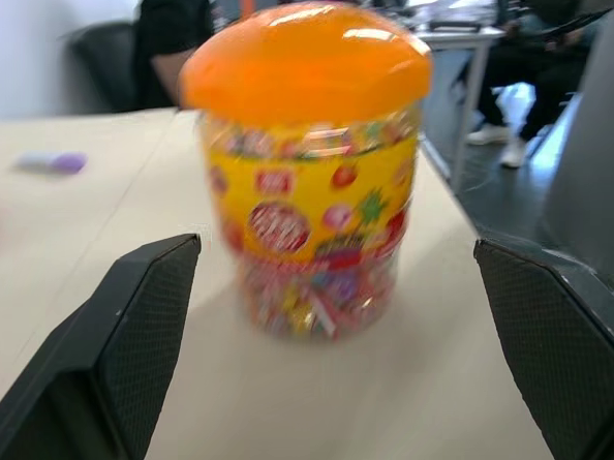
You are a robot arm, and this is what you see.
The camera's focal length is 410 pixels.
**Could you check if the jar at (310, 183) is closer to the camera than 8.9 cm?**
No.

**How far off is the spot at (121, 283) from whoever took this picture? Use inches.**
Around 2.7 in.

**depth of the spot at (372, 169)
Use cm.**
Around 18.9 cm.

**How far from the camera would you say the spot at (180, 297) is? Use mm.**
Around 88 mm.

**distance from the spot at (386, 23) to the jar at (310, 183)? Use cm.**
Around 8.7 cm.

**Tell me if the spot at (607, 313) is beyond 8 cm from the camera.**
No.

